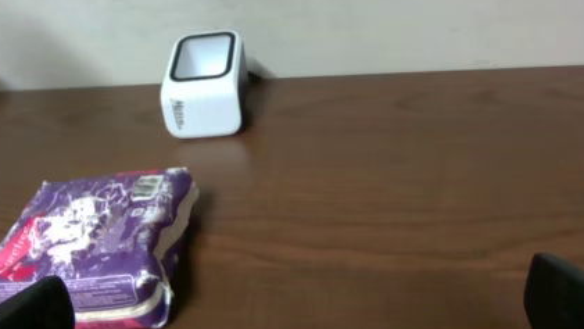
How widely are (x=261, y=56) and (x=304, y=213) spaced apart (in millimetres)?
307

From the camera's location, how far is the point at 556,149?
41.1 cm

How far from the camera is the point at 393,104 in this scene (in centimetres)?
52.4

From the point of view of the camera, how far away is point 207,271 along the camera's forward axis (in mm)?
343

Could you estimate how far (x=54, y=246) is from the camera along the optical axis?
293 millimetres

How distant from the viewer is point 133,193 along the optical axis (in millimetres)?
336

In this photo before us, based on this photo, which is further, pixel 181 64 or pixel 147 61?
pixel 147 61

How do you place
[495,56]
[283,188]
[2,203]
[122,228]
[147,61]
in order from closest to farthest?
[122,228] → [283,188] → [2,203] → [495,56] → [147,61]

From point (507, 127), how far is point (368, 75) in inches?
8.05

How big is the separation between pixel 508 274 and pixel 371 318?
9.8cm

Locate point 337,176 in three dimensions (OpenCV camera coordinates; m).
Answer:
(0.042, 0.011, 0.420)

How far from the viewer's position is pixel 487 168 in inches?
15.78

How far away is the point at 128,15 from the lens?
2.033ft

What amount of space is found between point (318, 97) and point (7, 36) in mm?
498

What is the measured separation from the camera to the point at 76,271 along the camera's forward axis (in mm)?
276

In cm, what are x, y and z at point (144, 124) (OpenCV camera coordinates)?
(-18.6, -5.1, 56.5)

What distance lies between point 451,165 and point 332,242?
142mm

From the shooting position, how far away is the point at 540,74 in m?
0.541

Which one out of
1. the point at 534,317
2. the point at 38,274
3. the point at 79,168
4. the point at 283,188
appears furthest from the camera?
the point at 79,168

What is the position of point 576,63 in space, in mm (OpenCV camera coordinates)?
(351, -125, 550)

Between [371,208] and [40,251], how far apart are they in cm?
24.5

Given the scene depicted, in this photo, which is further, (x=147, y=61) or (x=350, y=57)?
(x=147, y=61)
